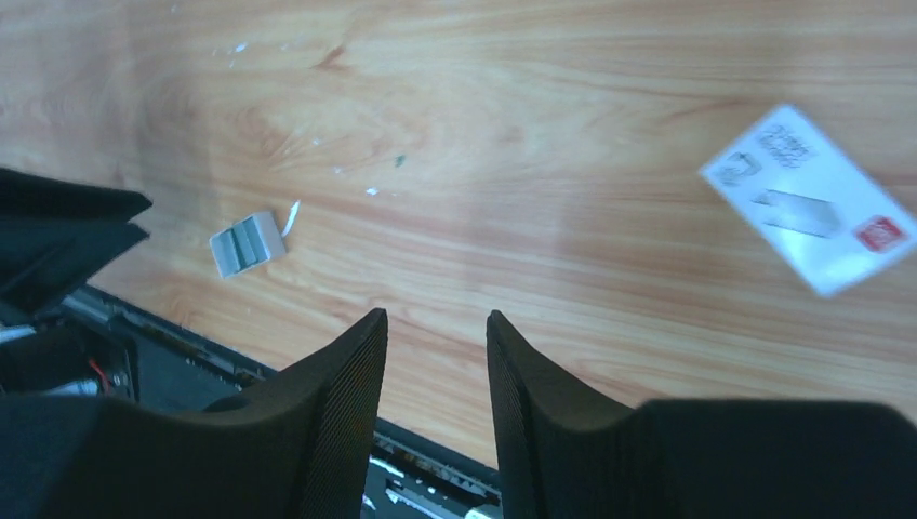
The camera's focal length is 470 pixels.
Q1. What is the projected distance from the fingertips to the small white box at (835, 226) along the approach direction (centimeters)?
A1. 1.3cm

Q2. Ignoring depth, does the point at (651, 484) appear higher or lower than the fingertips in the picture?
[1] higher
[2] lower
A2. [2] lower

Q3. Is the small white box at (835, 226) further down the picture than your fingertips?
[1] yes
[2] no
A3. [2] no

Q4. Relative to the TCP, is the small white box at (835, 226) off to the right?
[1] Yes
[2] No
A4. [1] Yes

